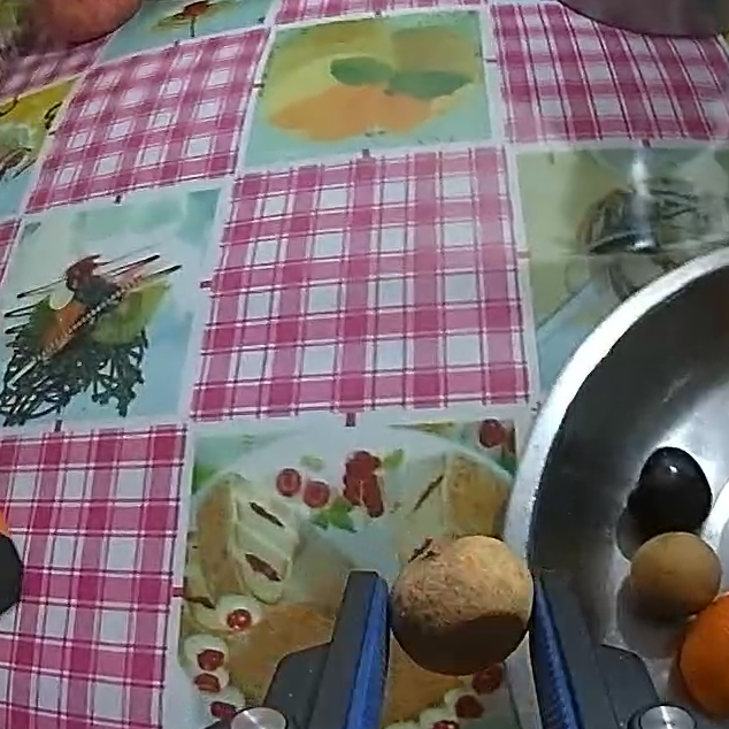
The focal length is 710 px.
The physical width of the small brown round fruit at (463, 595) comes out to 0.023 m.
The depth of the small brown round fruit at (463, 595) is 0.111 m.
